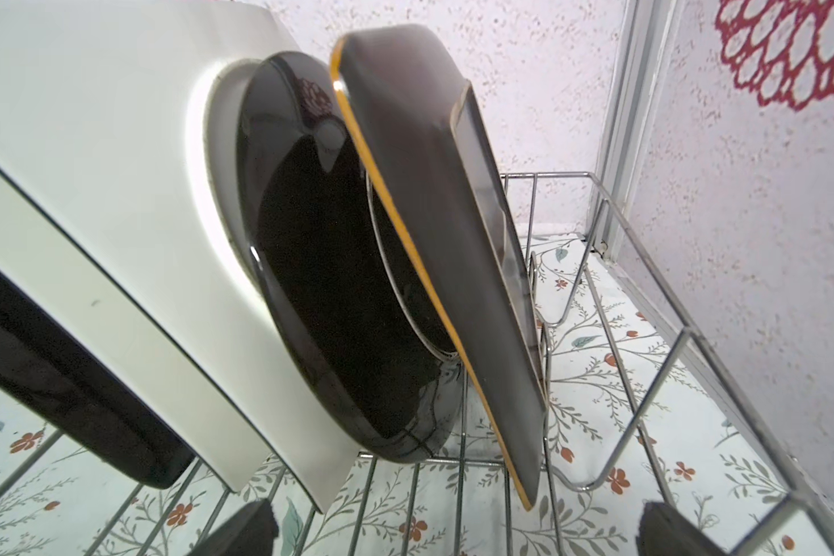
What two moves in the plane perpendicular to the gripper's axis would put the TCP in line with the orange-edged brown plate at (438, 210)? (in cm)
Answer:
0.5 cm left, 5.9 cm up
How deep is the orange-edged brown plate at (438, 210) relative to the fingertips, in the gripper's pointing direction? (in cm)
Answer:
5.7 cm
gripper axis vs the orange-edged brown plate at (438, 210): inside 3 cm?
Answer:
nope
